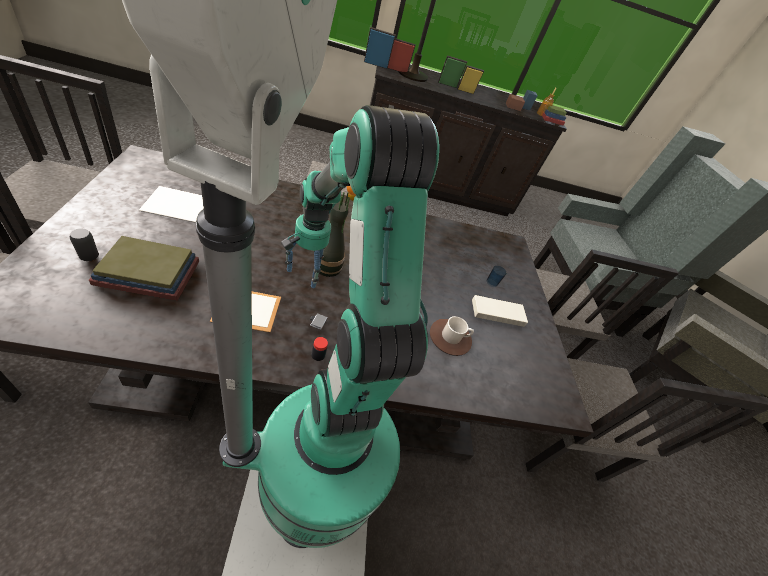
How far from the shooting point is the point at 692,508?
2195 millimetres

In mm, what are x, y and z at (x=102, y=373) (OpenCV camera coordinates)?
(-1413, 429, 1902)

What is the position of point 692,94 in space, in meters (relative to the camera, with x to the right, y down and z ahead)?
(3.140, -1.969, 3.855)

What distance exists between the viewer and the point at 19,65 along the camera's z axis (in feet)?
5.900

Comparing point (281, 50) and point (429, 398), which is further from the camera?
point (429, 398)

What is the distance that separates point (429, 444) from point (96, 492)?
4.921ft

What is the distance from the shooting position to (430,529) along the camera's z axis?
1.787 meters

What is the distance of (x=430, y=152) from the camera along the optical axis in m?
0.496

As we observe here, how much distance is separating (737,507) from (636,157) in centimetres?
358.7

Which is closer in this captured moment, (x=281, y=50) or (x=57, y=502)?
(x=281, y=50)

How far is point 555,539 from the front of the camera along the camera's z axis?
189.4 centimetres

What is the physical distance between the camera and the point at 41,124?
122.28 inches

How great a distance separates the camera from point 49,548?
4.686 ft

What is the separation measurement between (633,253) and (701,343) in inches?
37.59

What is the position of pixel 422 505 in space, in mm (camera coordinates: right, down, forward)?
(188, 1062, 1850)

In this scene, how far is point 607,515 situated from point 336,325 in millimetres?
1839

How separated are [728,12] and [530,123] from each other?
210.1cm

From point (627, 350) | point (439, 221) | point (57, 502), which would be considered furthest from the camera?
point (627, 350)

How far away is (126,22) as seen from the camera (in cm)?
359.1

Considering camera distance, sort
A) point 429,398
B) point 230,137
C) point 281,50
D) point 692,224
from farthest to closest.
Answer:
point 692,224
point 429,398
point 230,137
point 281,50

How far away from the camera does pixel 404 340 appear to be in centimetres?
54.8

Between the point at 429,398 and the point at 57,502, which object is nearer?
the point at 429,398

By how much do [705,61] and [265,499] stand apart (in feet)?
16.755
